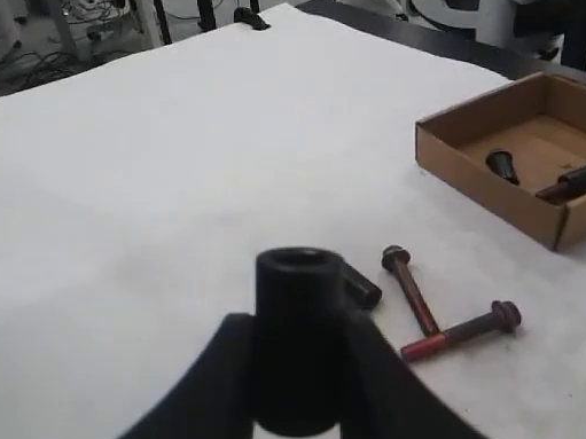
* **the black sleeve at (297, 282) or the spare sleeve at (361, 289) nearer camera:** black sleeve
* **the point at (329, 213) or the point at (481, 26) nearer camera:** point at (329, 213)
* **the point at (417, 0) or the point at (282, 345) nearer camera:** point at (282, 345)
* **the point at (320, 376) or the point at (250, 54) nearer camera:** point at (320, 376)
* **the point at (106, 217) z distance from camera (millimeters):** 478
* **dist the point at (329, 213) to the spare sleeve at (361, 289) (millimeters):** 103
